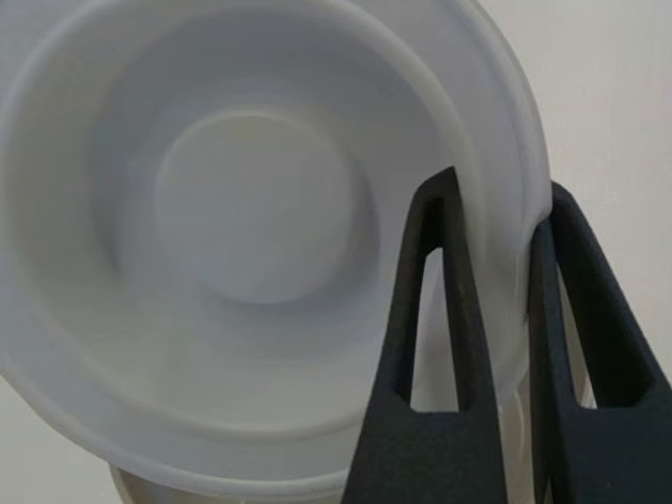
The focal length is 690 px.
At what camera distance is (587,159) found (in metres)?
0.27

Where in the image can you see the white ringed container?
(220, 194)

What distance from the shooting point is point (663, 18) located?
1.000 ft

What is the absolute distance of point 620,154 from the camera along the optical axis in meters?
0.27

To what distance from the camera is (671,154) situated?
0.26 metres

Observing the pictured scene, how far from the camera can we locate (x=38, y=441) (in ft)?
0.82

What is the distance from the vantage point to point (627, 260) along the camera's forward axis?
243 mm

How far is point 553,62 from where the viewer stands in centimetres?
30.4
